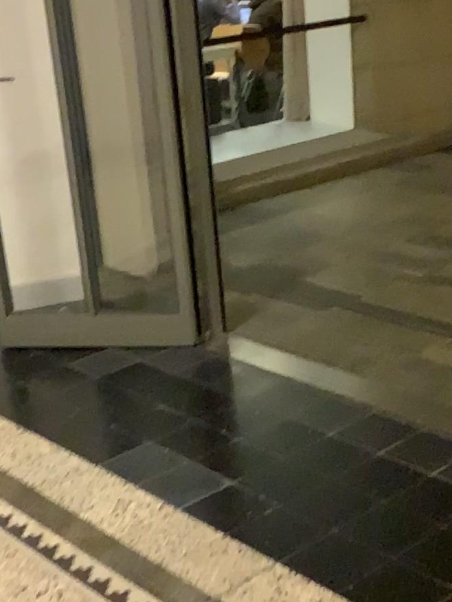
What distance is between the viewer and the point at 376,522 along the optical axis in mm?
2847

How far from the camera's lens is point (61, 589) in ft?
8.82

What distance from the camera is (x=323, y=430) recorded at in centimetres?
340

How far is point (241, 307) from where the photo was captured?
4.55 m

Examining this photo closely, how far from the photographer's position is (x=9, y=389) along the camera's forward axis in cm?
393

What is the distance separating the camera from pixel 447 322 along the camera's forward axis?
4.22 metres

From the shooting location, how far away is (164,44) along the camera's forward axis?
407cm

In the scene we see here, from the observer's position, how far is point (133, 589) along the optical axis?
2659 mm

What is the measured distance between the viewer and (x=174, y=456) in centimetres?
333
